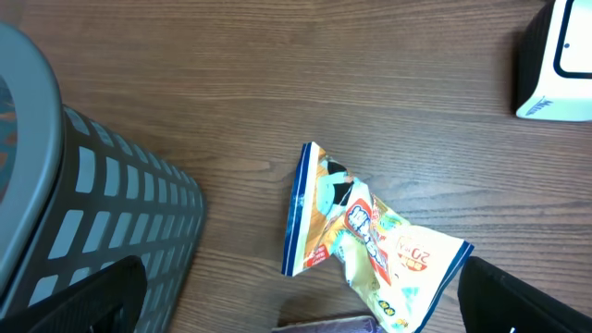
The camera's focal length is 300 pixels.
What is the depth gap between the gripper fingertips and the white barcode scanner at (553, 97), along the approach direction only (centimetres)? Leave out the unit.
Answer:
23.6
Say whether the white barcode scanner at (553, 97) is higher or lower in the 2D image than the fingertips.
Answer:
higher
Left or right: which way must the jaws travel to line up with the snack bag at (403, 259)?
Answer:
right
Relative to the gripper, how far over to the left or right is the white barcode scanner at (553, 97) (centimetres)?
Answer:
right by 26.3
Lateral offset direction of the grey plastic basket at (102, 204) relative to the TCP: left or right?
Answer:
left
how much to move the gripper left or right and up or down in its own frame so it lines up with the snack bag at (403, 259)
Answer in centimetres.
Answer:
right by 11.2 / down by 15.4
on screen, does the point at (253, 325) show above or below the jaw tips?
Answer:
below
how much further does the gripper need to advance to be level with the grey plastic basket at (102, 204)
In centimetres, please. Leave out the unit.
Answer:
8.4
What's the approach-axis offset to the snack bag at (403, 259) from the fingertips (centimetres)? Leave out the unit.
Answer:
17.0
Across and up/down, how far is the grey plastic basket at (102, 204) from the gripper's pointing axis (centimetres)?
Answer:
left by 12.0 / down by 3.0
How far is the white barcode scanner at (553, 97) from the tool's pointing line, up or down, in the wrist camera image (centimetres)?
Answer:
up by 0.2
